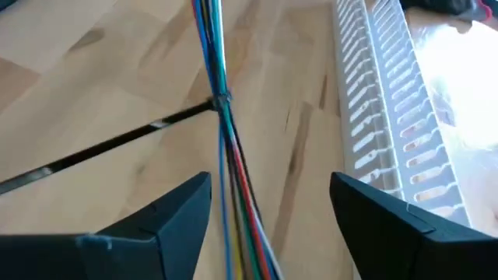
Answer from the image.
### how far forward must the claw go to be level with the ziptie at (x=117, y=144)
[cm] Just the number.
5

### Is the tool tip left of the ziptie at (x=117, y=144)? Answer yes or no.
no

